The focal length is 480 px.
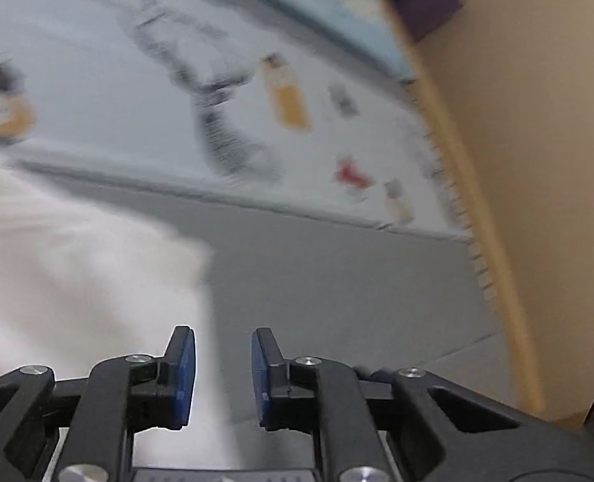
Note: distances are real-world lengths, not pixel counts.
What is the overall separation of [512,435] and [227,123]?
46.1cm

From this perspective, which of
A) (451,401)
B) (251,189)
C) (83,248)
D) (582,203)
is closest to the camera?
(451,401)

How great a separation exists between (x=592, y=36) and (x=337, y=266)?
3.785ft

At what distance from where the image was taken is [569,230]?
114.0 cm

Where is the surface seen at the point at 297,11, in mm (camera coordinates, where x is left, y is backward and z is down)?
(-10, -770, -399)

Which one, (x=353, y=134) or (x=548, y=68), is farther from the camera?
(x=548, y=68)

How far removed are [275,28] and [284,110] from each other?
18.6 centimetres

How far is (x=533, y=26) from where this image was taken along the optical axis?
1.20 metres

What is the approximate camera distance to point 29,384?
83mm

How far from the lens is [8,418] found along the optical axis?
2.66 inches

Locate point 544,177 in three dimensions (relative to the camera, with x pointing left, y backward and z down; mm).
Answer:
(-692, -1196, -167)

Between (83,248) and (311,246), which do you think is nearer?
(83,248)

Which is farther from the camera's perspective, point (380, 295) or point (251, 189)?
point (380, 295)

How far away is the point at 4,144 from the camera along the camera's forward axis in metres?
0.28

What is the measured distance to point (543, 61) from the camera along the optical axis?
1190 millimetres

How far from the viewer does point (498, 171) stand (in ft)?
4.23

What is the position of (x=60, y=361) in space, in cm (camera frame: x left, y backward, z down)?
(11.9, -21.8, 6.3)

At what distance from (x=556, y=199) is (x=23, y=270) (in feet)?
4.22

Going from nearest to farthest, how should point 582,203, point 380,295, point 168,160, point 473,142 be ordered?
point 168,160, point 380,295, point 582,203, point 473,142

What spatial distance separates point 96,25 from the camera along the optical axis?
1.305 feet

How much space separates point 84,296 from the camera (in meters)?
0.24

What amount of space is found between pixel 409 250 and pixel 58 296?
1.818 feet

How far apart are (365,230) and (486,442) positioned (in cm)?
55.6
